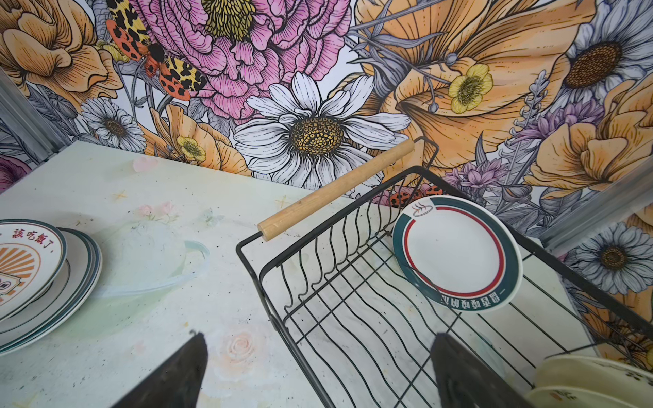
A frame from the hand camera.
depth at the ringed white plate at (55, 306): 12.4 inches
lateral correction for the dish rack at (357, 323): right
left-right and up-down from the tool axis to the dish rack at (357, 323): right 2.4 inches, down 8.5 inches
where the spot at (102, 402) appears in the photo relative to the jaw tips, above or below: below
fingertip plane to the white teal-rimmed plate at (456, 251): 8.8 inches
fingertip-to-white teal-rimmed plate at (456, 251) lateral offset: right 8.3 inches
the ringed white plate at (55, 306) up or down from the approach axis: down
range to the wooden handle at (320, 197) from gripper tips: 6.7 inches
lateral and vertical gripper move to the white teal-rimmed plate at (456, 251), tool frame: right 8.3 inches, down 4.4 inches
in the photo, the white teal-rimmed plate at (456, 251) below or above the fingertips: above
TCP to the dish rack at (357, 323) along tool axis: 7.4 inches
